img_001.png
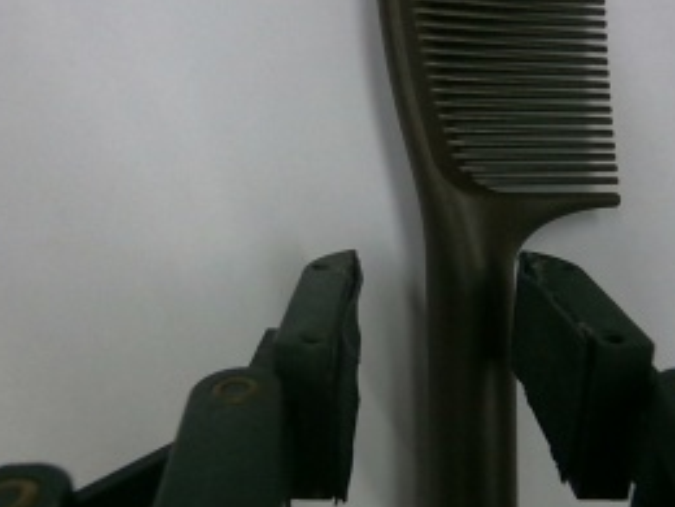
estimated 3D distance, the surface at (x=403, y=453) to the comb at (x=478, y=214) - 6.1 cm
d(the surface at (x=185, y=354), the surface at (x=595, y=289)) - 8.4 cm
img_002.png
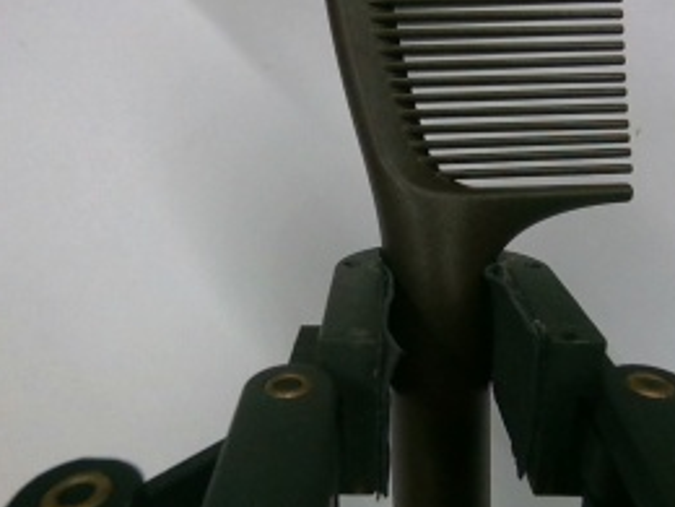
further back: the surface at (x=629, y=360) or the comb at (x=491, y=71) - the surface at (x=629, y=360)
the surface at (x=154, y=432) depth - 16.4 cm
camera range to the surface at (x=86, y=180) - 19.5 cm
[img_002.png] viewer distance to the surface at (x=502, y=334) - 8.5 cm
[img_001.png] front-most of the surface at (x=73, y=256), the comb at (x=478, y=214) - the comb at (x=478, y=214)
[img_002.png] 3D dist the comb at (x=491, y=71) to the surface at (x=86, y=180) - 15.0 cm
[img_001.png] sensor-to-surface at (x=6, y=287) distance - 12.0 cm
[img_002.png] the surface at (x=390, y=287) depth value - 9.0 cm
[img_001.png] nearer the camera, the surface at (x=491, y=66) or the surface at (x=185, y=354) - the surface at (x=491, y=66)
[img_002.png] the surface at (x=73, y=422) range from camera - 16.7 cm
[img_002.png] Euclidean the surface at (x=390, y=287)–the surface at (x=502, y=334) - 1.9 cm
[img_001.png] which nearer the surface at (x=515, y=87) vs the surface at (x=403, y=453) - the surface at (x=515, y=87)
